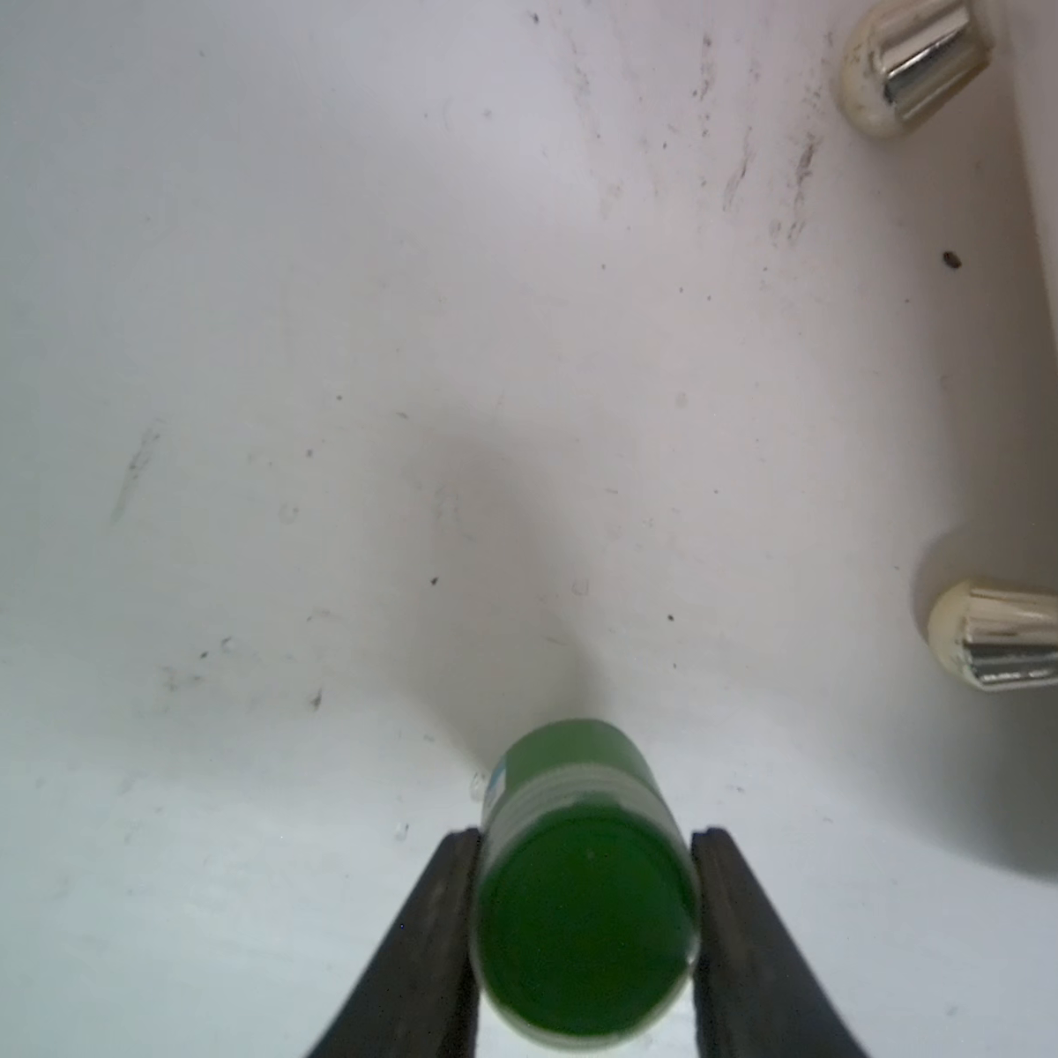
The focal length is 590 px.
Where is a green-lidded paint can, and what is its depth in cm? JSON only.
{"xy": [589, 879], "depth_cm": 7.4}
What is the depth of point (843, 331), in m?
0.14
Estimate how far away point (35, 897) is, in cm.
10.5
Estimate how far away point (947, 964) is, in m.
0.15
